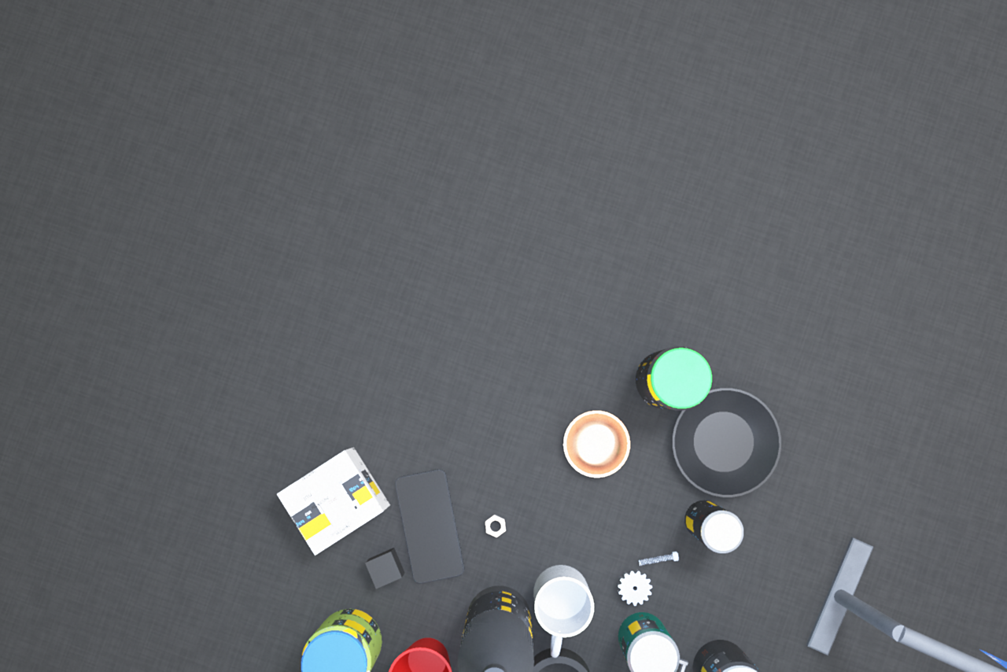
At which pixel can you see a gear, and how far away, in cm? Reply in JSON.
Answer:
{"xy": [636, 591], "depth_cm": 137.8}

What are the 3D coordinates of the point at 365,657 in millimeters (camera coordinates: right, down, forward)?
(-173, 403, 1273)

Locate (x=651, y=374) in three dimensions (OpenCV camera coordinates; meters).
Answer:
(0.185, 0.049, 1.274)

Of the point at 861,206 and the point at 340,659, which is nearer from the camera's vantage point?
the point at 340,659

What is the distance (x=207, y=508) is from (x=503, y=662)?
0.521 m

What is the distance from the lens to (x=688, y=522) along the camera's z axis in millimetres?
1366

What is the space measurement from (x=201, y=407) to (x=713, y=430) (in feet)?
2.340

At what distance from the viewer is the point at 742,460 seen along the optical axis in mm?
1404

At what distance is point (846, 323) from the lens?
1417 mm

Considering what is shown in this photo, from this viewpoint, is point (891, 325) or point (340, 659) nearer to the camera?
point (340, 659)

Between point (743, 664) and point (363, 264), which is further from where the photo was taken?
point (363, 264)

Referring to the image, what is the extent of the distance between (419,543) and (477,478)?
11.9cm

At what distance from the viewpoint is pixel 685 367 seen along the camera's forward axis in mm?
1265

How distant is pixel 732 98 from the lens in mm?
1437

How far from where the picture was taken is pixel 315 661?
4.168ft

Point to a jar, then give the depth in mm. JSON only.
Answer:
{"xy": [673, 378], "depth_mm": 1264}

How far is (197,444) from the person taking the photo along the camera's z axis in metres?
1.418

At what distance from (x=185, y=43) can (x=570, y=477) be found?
0.824 metres

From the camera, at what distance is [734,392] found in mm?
1390
